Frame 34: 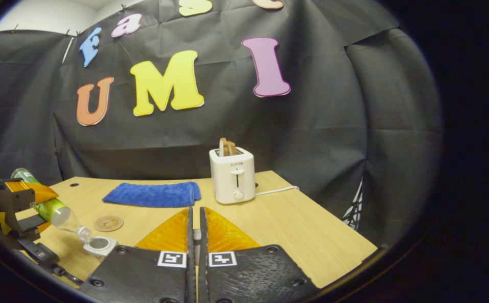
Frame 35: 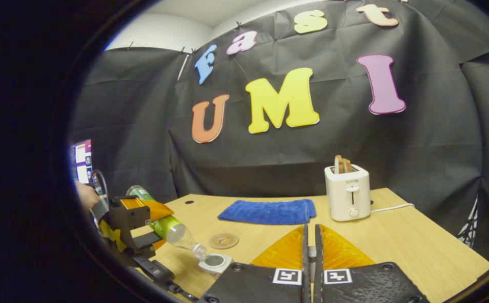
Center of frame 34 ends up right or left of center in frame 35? Right
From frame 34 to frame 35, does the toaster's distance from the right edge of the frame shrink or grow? Shrink
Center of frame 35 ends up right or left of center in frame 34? Left
